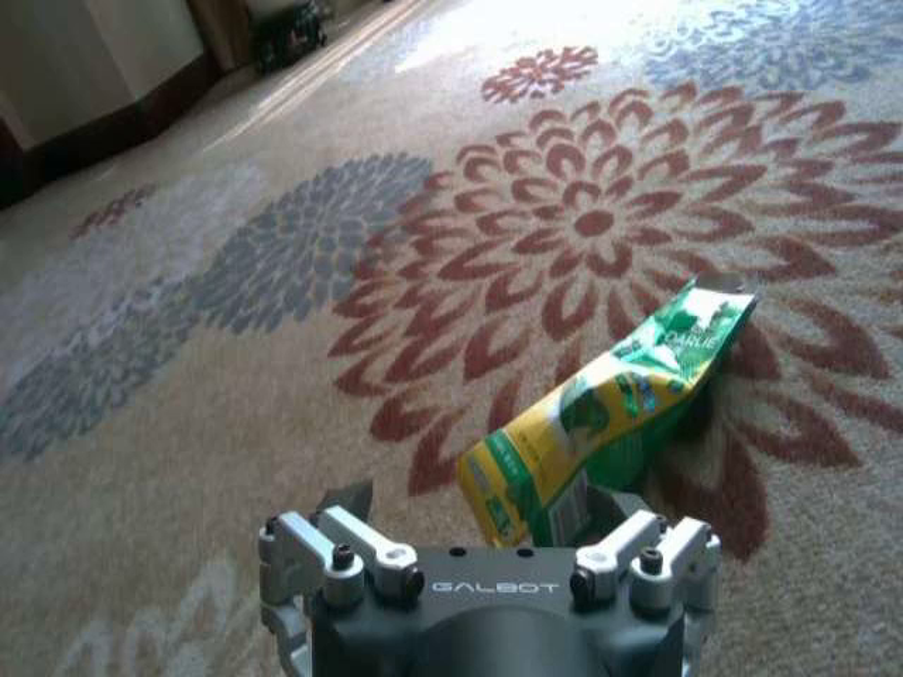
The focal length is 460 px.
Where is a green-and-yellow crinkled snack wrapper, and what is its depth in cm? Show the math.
Location: (610, 409)
Edges: (480, 524), (741, 327)
Size in pixels = √((741 − 480)² + (524 − 327)²) = 327 px
True size ≈ 19.7 cm
Depth = focal length × true size ÷ size in pixels = 460 × 19.7 ÷ 327 = 27.7 cm
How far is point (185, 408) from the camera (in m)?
0.476
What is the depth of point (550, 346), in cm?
37.8
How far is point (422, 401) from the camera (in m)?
0.381
